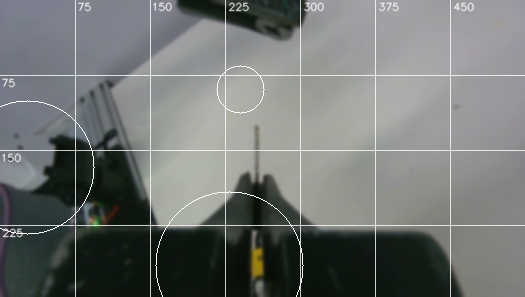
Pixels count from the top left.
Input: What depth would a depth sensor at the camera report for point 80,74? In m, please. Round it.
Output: 0.62 m.
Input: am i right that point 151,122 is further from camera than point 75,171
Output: Yes.
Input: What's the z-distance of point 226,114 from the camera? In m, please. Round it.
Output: 0.49 m.
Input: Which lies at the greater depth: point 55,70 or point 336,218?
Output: Point 55,70.
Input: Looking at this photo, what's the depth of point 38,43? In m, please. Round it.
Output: 0.54 m.
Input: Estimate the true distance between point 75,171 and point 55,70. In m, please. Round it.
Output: 0.35 m.
